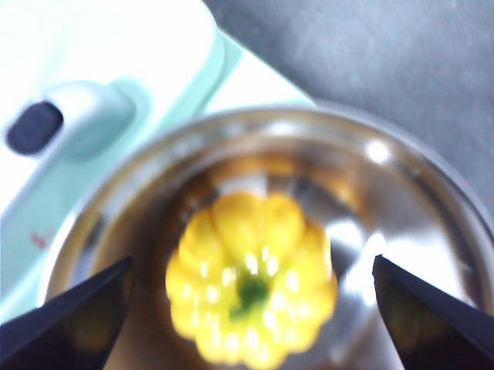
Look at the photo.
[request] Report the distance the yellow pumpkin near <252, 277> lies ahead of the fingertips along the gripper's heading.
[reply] Around 0.015 meters
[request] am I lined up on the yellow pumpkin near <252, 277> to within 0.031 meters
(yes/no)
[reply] Yes
